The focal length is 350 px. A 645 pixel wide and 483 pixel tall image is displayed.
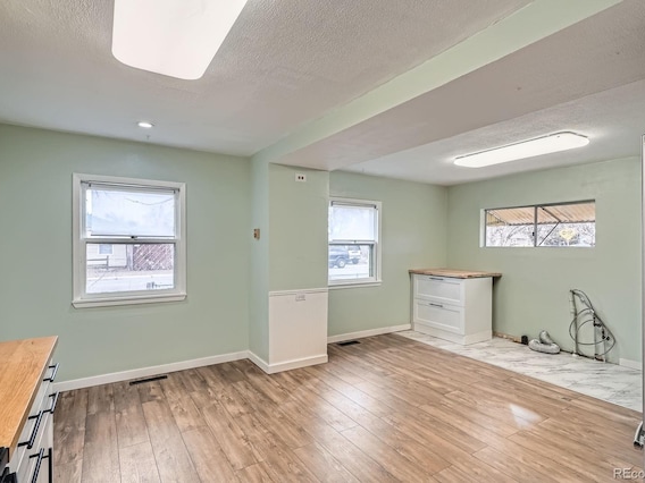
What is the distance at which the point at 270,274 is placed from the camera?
378cm

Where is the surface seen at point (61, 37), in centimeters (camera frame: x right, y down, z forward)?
(-128, -100, 173)

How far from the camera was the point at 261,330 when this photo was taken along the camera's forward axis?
3932 millimetres

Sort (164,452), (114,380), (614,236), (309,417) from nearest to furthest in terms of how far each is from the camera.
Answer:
(164,452) < (309,417) < (114,380) < (614,236)

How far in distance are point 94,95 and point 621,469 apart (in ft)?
13.8

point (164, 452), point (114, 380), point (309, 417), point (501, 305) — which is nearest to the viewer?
point (164, 452)

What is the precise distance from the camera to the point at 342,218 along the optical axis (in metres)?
5.18

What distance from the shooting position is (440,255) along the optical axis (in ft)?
20.2

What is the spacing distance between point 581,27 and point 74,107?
3.13 meters

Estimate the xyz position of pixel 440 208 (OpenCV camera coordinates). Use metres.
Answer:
(2.05, -0.58, 6.13)

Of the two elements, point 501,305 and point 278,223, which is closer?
point 278,223

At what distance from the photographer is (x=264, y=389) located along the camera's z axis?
3357 mm

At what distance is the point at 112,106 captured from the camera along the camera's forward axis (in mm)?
2601

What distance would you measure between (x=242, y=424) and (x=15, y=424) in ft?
6.25

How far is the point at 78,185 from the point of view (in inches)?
130

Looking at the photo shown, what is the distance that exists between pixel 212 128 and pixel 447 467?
3.13 m

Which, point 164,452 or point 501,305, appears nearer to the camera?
point 164,452

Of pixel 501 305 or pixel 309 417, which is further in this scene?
pixel 501 305

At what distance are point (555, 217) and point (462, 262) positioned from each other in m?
1.57

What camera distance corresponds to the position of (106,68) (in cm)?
204

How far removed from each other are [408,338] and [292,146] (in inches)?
133

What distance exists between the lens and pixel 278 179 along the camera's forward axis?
3802 millimetres

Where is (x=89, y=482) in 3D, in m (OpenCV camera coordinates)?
(-1.35, 1.40, 2.05)
